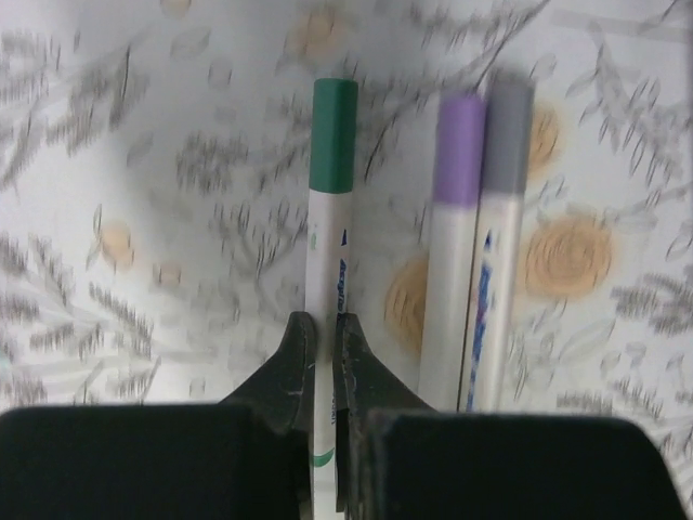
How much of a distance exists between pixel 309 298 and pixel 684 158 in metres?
0.117

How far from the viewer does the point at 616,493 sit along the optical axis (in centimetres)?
3.1

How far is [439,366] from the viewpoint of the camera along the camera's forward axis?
0.150 metres

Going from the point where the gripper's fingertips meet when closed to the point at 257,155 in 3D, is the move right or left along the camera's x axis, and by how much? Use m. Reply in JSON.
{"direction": "left", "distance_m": 0.020}

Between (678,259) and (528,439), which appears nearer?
(528,439)

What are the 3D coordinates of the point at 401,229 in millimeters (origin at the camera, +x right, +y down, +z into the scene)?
(16, -9, 144)

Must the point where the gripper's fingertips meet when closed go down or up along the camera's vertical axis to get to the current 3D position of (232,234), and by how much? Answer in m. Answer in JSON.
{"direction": "up", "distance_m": 0.028}

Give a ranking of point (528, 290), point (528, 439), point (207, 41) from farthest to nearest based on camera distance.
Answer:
point (528, 290) > point (207, 41) > point (528, 439)

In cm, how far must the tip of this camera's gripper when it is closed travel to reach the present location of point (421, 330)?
3.1

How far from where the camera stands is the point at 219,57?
13.1cm

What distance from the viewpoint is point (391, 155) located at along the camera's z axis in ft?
0.453

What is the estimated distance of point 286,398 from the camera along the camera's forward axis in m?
0.079

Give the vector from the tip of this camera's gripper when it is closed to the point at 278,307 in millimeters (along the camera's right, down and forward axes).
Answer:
(-16, -5, 3)

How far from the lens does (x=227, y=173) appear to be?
5.49 inches

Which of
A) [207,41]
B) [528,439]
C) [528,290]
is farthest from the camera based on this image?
[528,290]

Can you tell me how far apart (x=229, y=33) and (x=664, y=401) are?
0.183 meters

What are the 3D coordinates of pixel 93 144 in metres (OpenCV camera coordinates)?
(-0.076, -0.034, 0.137)

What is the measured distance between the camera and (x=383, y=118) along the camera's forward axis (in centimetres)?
13.5

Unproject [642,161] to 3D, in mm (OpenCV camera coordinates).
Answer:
(86, -29, 139)

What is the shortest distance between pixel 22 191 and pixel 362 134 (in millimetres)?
106

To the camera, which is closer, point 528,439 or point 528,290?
point 528,439

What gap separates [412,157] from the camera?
0.138m

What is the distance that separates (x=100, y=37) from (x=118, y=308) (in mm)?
82

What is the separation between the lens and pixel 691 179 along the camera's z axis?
0.461 feet

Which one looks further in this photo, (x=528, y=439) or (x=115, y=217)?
(x=115, y=217)

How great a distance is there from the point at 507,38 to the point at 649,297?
92 millimetres

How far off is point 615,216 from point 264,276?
10.9 centimetres
